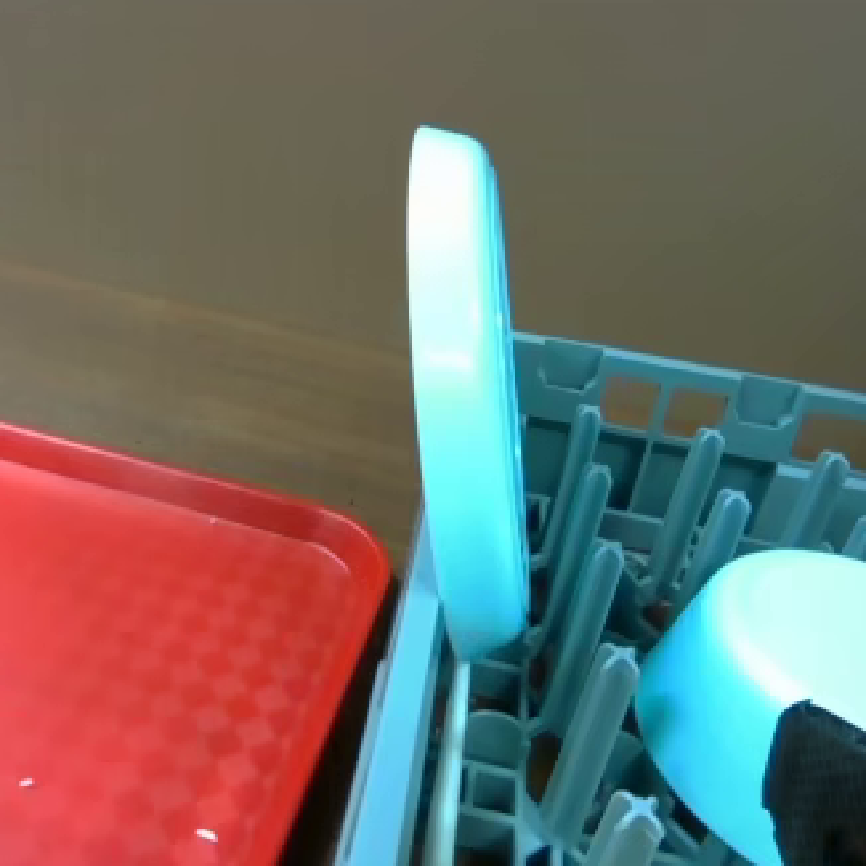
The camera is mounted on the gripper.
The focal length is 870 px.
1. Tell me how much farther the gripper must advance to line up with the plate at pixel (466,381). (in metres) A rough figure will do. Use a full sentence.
Looking down the gripper's axis, the fingertips are behind the plate at pixel (466,381) by 0.10 m.
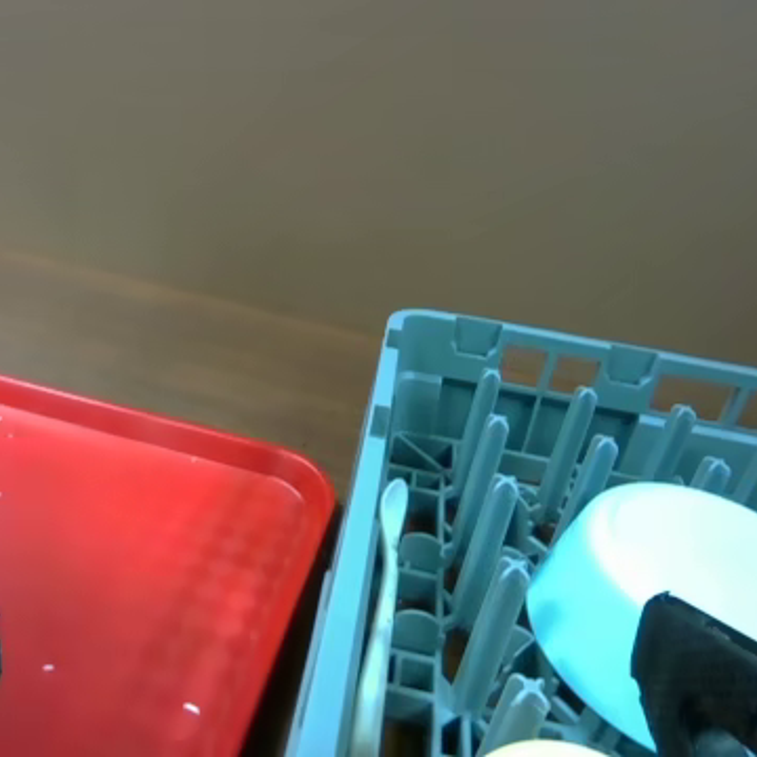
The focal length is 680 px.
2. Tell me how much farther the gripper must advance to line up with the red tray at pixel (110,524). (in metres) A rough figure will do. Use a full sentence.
Looking down the gripper's axis, the fingertips are behind the red tray at pixel (110,524) by 0.23 m.
